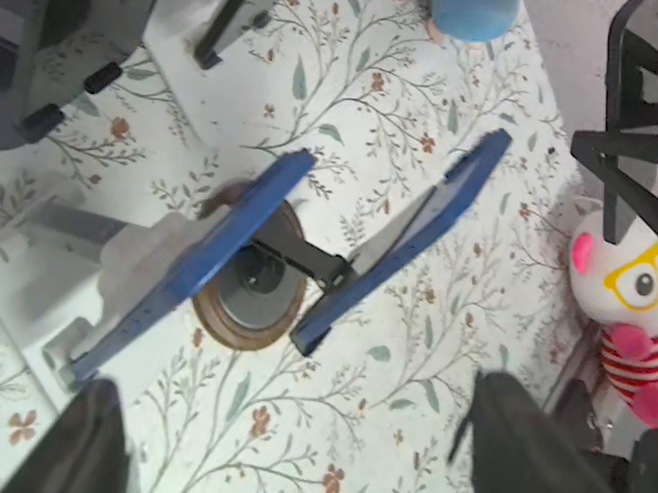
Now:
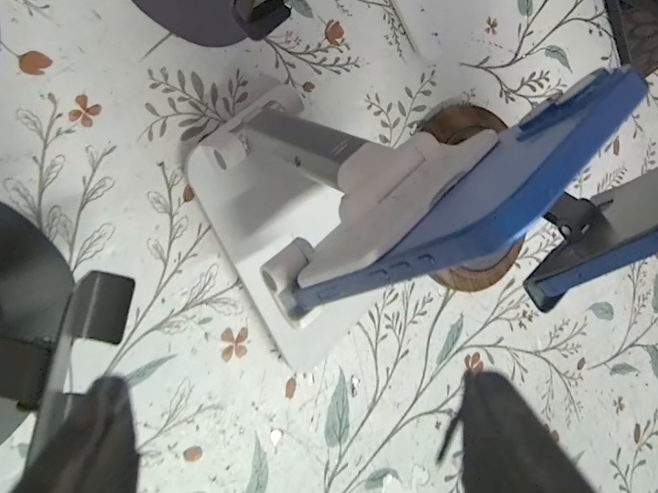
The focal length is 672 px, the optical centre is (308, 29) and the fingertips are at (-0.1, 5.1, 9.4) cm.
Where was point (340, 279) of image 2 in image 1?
[95, 349]
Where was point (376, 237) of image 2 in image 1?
[123, 307]
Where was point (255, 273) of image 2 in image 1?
[38, 356]
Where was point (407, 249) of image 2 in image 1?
[140, 314]
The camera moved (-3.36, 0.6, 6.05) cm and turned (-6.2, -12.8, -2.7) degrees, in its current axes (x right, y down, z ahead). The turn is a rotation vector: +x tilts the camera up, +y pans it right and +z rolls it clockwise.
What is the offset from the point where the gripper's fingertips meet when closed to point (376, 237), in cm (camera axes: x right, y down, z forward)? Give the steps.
Same point in image 1: (123, 307)
Lens distortion: small
With the camera's turn undone = (123, 307) rotated by (6.2, 12.8, 2.7) degrees = (271, 212)
Parallax in x = 271 - 376 = -105 px
Pixels from centre = 271 - 308 = -37 px
Depth = (focal length · move right - pixels from centre · move ahead) / parallax = (672 · (-3.36) - (-37) · 6.05) / (-105) = (-2257.92 - (-223.85)) / (-105) = -2034.07 / (-105) = 19.4 cm
Right of the camera ≈ 2.0 cm
Down from the camera ≈ 5.6 cm
From the fingertips = (right, down, depth) - fingertips = (2.0, 5.6, 19.4) - (-0.1, 5.1, 9.4) = (2.1, 0.5, 10.0) cm
Between the fingers? no
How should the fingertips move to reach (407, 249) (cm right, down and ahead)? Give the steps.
Same point in image 1: (140, 314)
Lens distortion: small
With the camera's turn undone = (140, 314) rotated by (6.2, 12.8, 2.7) degrees = (286, 220)
Parallax in x = 286 - 407 = -121 px
Pixels from centre = 286 - 308 = -22 px
Depth = (focal length · move right - pixels from centre · move ahead) / parallax = (672 · (-3.36) - (-22) · 6.05) / (-121) = (-2257.92 - (-133.1)) / (-121) = -2124.82 / (-121) = 17.6 cm
Right of the camera ≈ 2.6 cm
Down from the camera ≈ 5.4 cm
From the fingertips = (right, down, depth) - fingertips = (2.6, 5.4, 17.6) - (-0.1, 5.1, 9.4) = (2.7, 0.3, 8.2) cm
Between the fingers? no
